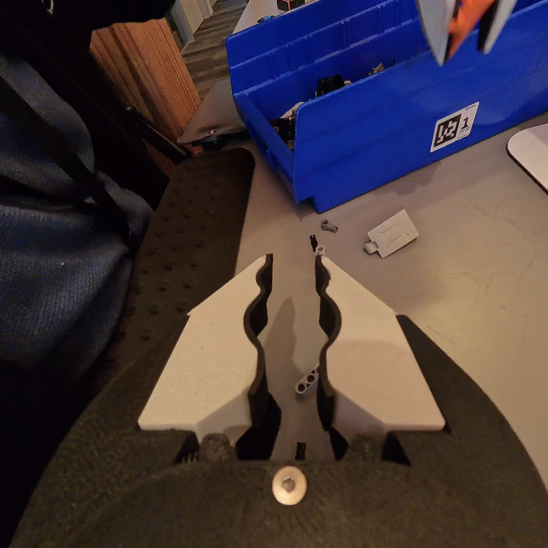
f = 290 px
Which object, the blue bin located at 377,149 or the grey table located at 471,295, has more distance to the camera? the blue bin
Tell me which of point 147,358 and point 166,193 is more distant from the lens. point 166,193
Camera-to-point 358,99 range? 19.6 cm
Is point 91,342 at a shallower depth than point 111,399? no
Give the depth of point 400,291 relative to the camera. 20.5 cm
